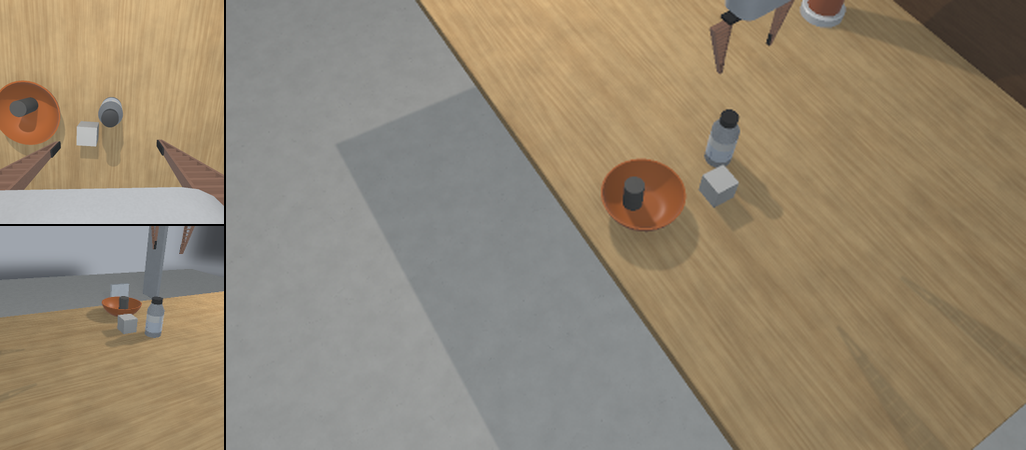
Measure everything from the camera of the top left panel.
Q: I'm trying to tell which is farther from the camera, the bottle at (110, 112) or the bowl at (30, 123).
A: The bowl.
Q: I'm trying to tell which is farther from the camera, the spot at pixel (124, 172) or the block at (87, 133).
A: The spot at pixel (124, 172).
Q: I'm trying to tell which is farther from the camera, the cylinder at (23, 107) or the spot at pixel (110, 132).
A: The spot at pixel (110, 132).
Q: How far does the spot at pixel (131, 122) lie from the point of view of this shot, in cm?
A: 38.8 cm.
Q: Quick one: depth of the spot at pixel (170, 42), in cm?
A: 34.6 cm.
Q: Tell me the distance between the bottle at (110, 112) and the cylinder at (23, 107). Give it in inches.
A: 7.1 in.
